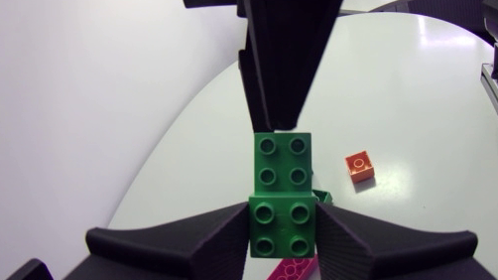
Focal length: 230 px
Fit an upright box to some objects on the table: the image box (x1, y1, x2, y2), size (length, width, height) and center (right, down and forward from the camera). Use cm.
1. orange toy brick: [345, 151, 374, 183]; [3.4, 3.2, 2.4]; [14.3, 3.7, 26.4] cm

